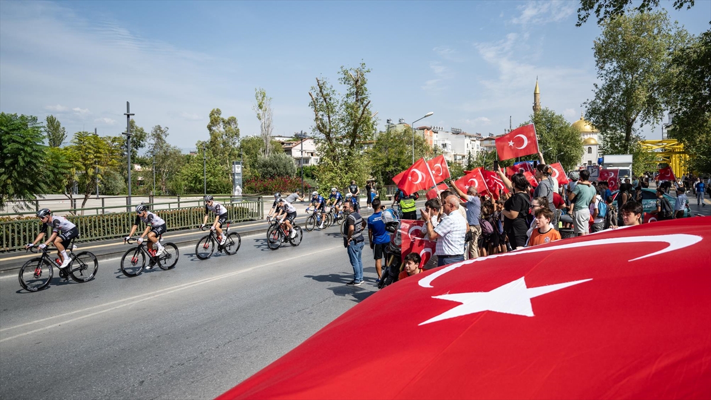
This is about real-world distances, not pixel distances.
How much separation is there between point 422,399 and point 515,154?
11.5 meters

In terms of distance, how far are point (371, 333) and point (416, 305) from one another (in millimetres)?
304

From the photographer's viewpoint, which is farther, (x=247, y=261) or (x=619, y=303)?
(x=247, y=261)

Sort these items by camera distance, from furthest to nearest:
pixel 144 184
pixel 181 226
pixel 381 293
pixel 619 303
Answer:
pixel 144 184 → pixel 181 226 → pixel 381 293 → pixel 619 303

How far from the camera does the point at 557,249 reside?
2469 millimetres

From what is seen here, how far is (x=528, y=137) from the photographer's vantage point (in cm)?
1191

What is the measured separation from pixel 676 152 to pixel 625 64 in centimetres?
3687

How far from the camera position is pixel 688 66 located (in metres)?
17.9

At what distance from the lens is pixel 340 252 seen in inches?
562

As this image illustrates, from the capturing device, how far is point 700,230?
2.05 m

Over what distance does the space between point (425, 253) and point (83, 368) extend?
4.63 m

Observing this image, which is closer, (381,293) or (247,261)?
(381,293)

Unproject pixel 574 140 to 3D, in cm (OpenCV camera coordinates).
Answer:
(3703, -1002, 7981)

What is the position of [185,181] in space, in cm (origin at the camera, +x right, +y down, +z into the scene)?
(-2155, -240, 5969)

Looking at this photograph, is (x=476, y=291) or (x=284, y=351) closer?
(x=476, y=291)

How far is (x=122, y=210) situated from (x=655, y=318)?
25298 mm

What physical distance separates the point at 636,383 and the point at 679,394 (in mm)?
101

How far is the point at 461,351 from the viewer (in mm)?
1646

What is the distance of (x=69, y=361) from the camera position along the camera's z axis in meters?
5.90

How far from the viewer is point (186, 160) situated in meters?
73.9

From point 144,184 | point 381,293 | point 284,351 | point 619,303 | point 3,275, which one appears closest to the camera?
point 619,303

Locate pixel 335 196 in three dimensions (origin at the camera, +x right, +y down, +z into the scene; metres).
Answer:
(-0.91, -0.16, 21.05)

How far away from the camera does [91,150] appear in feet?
104
